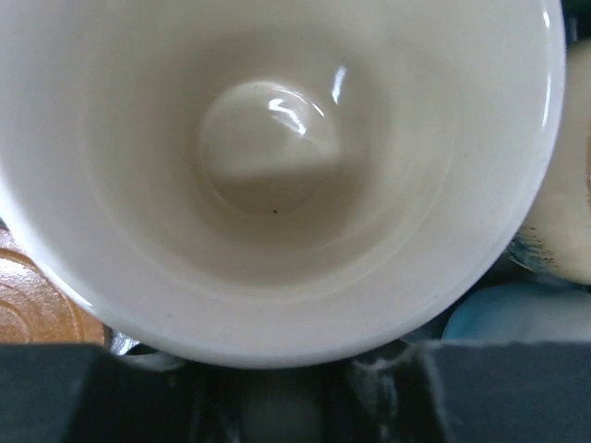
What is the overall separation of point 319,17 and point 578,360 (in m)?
0.111

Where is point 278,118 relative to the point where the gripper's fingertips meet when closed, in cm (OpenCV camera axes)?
(0.1, -6.0, 0.7)

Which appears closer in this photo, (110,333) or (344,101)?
(344,101)

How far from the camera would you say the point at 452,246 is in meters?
0.081

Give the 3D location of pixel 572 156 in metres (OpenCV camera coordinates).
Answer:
(0.090, -0.021, 0.133)

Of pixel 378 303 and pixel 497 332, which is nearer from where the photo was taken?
pixel 378 303

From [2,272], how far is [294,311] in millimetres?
169

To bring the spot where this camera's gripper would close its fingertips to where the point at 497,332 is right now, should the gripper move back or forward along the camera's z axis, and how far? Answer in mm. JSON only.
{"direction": "forward", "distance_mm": 31}

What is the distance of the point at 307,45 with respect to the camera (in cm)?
13.4

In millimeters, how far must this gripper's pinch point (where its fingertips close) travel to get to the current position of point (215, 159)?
51

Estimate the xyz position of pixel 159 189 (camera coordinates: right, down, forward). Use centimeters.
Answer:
(-3.8, -0.9, 10.9)

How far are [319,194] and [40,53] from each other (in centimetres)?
10.1

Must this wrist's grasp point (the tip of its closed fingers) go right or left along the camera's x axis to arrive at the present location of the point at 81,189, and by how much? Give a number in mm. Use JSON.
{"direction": "left", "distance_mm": 34}

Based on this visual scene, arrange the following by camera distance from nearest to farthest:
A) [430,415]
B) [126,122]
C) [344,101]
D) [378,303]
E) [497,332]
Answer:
[430,415] → [378,303] → [126,122] → [344,101] → [497,332]

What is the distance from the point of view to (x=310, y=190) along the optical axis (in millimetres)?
157

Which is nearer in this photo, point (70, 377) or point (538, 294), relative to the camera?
point (70, 377)

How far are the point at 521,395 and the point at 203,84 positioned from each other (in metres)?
0.133

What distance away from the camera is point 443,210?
8.8cm

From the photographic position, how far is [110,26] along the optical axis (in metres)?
0.088

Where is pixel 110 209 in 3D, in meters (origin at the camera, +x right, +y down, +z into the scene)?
(-0.038, -0.002, 0.080)

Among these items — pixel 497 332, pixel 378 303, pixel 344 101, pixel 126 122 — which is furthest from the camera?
pixel 497 332

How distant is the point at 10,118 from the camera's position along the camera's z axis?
0.217 ft

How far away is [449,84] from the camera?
0.301ft

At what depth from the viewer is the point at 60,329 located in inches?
7.18

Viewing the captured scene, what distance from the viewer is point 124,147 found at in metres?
0.098
